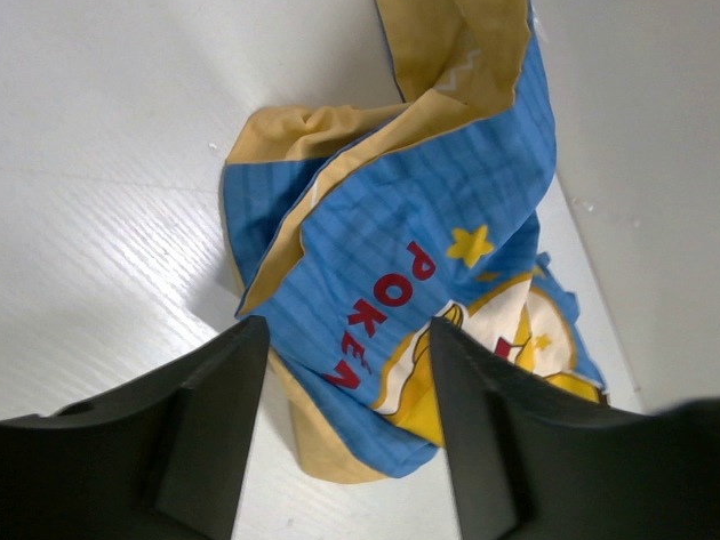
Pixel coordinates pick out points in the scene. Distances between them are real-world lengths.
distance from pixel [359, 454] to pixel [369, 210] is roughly 13 cm
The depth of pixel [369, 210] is 24 cm.
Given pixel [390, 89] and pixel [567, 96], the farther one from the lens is pixel [567, 96].
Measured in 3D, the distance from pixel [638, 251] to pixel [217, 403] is 55 cm.
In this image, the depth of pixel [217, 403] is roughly 11 cm.
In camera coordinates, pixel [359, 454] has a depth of 25 cm.
